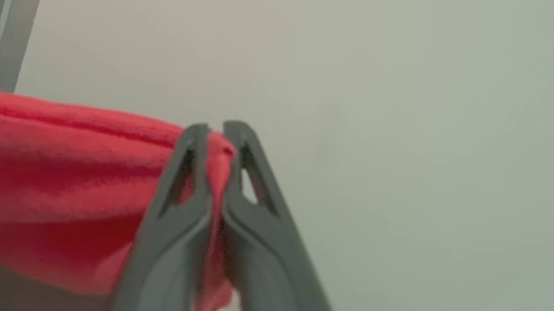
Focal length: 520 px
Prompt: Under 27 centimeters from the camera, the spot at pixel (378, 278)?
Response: nope

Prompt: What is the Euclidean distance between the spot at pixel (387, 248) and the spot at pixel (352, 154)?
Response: Approximately 13.0 centimeters.

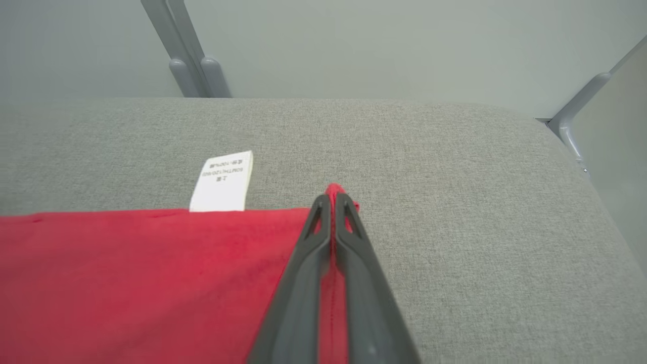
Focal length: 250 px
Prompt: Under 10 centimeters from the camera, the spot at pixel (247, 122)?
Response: nope

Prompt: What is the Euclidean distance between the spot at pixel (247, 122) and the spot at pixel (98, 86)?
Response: Approximately 58.8 centimeters.

